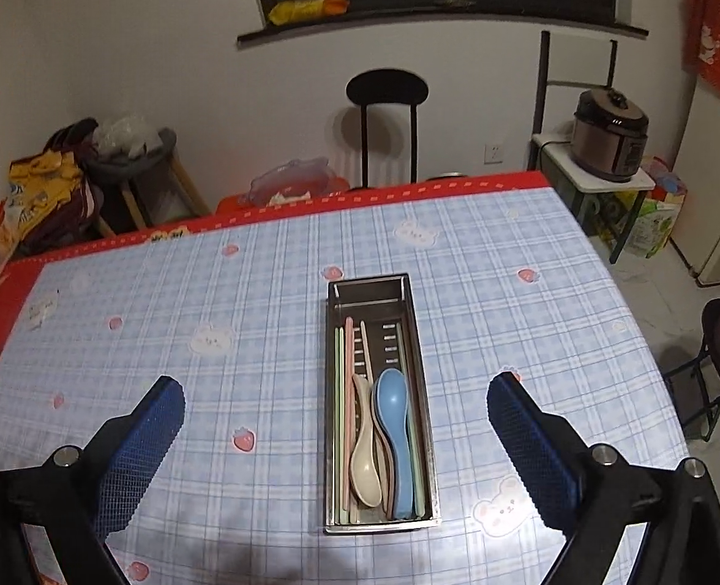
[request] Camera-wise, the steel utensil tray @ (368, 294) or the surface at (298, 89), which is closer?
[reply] The steel utensil tray @ (368, 294)
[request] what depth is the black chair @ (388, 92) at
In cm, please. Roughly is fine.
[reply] 99 centimeters
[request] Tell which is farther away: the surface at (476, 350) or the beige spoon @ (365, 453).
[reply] The surface at (476, 350)
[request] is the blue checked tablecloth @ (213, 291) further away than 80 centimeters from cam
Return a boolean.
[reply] False
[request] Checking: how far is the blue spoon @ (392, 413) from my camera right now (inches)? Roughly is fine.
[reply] 14 inches
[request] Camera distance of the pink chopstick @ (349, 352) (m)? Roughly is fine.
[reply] 0.43 meters
